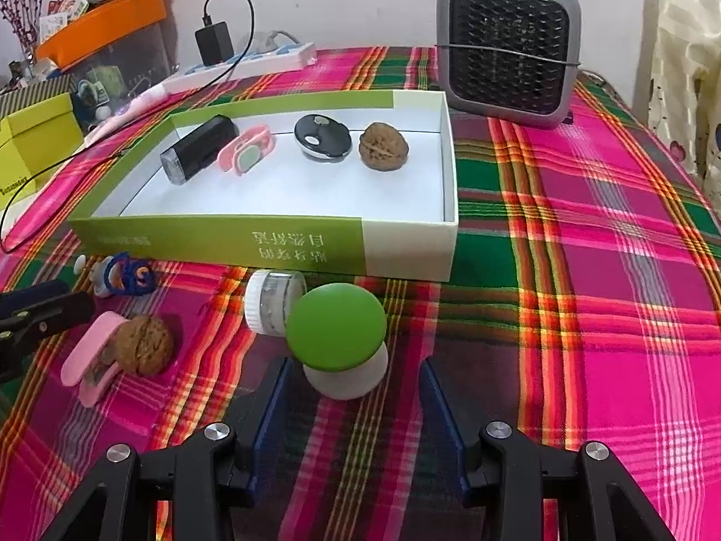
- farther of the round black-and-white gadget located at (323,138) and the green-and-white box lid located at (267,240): The round black-and-white gadget
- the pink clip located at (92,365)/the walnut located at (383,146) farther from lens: The walnut
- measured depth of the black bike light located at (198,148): 22.9 cm
